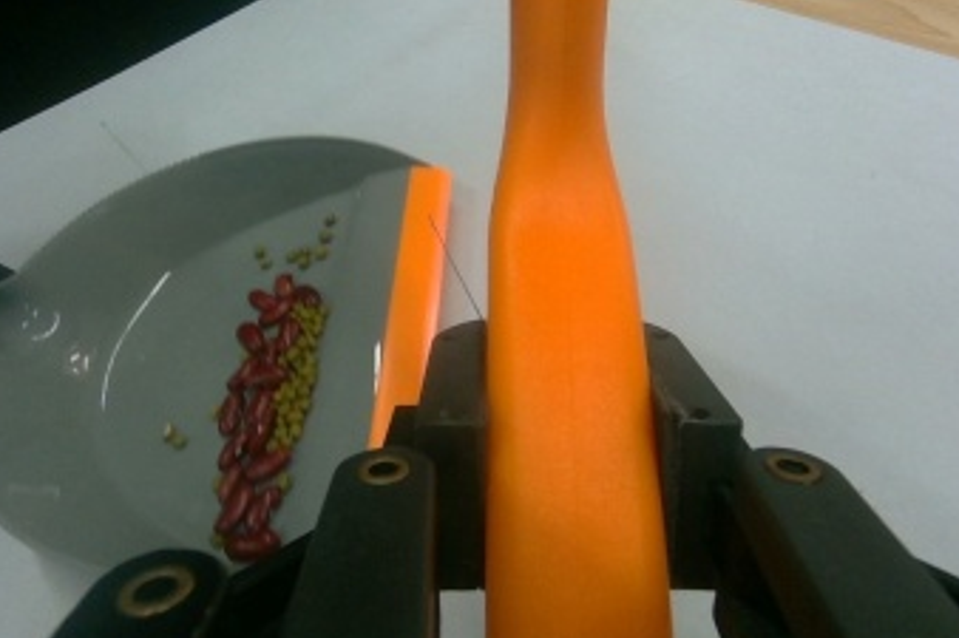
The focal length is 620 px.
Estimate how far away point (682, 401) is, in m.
0.08
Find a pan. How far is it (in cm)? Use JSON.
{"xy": [97, 338], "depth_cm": 24.8}
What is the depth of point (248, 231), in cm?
27.6
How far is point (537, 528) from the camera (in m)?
0.07
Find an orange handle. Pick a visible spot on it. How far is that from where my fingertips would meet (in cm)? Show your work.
Where the fingertips would meet: pixel (544, 372), depth ~ 11.2 cm
Orange handle: pixel (577, 557), depth ~ 7.3 cm
Forward = object depth - fingertip depth = 7.3 - 11.2 = -3.9 cm
Right of the fingertips ~ 0.1 cm
Down from the fingertips ~ 2.0 cm
Distance = sqrt(forward**2 + right**2 + down**2) = sqrt((-3.9)**2 + 0.1**2 + 2.0**2) = 4.4 cm
